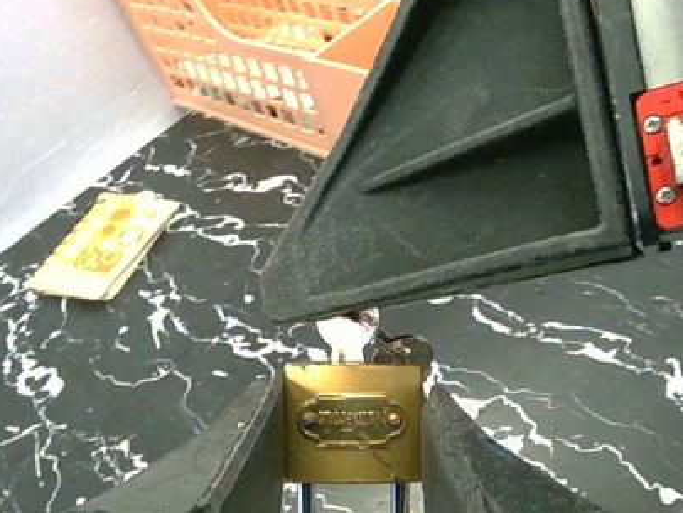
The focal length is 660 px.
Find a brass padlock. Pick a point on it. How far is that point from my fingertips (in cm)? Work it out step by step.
Where the fingertips would meet: at (352, 401), depth ≈ 14.9 cm
Brass padlock: at (351, 412), depth ≈ 14.0 cm
Forward = object depth - fingertip depth = 14.0 - 14.9 = -0.9 cm
Right of the fingertips ≈ 0.0 cm
Down from the fingertips ≈ 0.1 cm
Distance = √(forward² + right² + down²) = √((-0.9)² + 0.0² + 0.1²) = 0.9 cm
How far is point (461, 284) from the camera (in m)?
0.122
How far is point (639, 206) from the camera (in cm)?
9.4
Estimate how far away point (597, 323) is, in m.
0.340
